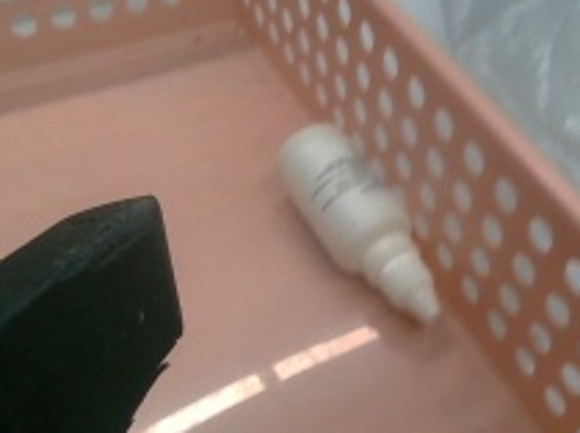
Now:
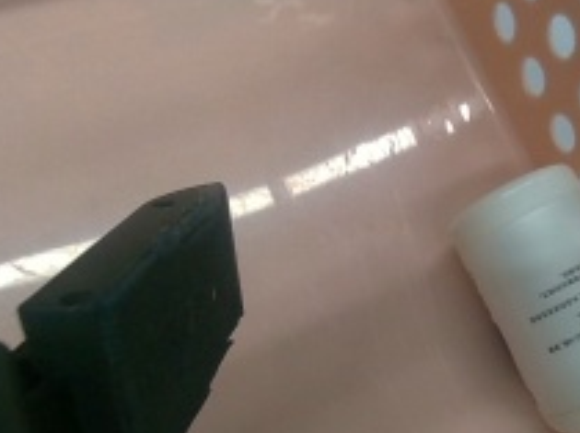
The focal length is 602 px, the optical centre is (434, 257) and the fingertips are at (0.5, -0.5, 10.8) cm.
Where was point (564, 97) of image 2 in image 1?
[333, 97]
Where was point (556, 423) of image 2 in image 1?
[342, 263]
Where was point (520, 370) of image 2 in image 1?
[320, 239]
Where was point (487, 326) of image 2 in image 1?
[304, 227]
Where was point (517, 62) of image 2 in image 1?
[314, 92]
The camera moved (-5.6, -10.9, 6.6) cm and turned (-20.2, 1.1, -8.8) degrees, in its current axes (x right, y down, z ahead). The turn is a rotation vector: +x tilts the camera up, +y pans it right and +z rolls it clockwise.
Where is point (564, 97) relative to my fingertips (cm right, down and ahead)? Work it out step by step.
Same point in image 1: (333, 97)
Lens distortion: small
Without the rotation = (333, 97) rotated by (20.2, -1.1, 8.8) degrees = (350, -185)
Parallax in y = -185 - 97 = -282 px
Pixels from centre = -185 - 257 = -442 px
Depth = (focal length * move down - pixels from centre * move ahead) / parallax = (602 * (-10.9) - (-442) * 6.6) / (-282) = (-6561.8 - (-2917.2)) / (-282) = -3644.6 / (-282) = 12.9 cm
Right of the camera = (x - centre x) * depth / focal length = (564 - 434) * 12.9 / 602 = 2.8 cm
Down from the camera = (y - centre y) * depth / focal length = (97 - 257) * 12.9 / 602 = -3.4 cm
From the fingertips = (right, down, depth) - fingertips = (2.8, -3.4, 12.9) - (0.5, -0.5, 10.8) = (2.3, -2.9, 2.1) cm
Between the fingers? no
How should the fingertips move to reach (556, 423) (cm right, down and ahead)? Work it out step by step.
Same point in image 1: (342, 263)
Lens distortion: small
Without the rotation = (342, 263) rotated by (20.2, -1.1, 8.8) degrees = (341, 26)
Parallax in y = 26 - 423 = -397 px
Pixels from centre = 26 - 257 = -231 px
Depth = (focal length * move down - pixels from centre * move ahead) / parallax = (602 * (-10.9) - (-231) * 6.6) / (-397) = (-6561.8 - (-1524.6)) / (-397) = -5037.2 / (-397) = 12.7 cm
Right of the camera = (x - centre x) * depth / focal length = (556 - 434) * 12.7 / 602 = 2.6 cm
Down from the camera = (y - centre y) * depth / focal length = (423 - 257) * 12.7 / 602 = 3.5 cm
From the fingertips = (right, down, depth) - fingertips = (2.6, 3.5, 12.7) - (0.5, -0.5, 10.8) = (2.1, 4.0, 1.9) cm
Between the fingers? no
